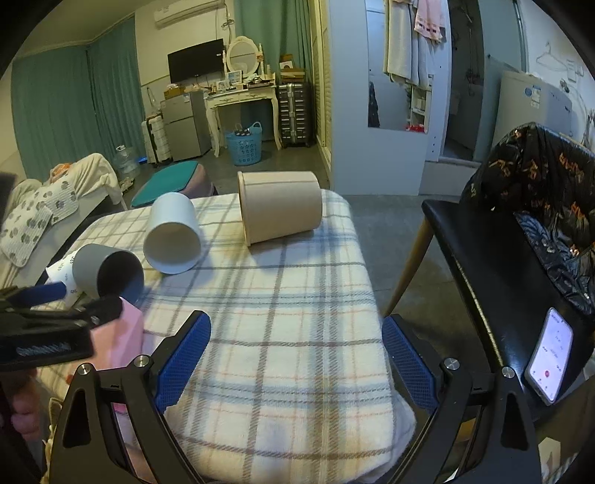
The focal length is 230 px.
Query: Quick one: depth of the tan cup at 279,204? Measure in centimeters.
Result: 23.2 centimeters
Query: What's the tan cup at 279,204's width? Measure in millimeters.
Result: 87 millimeters
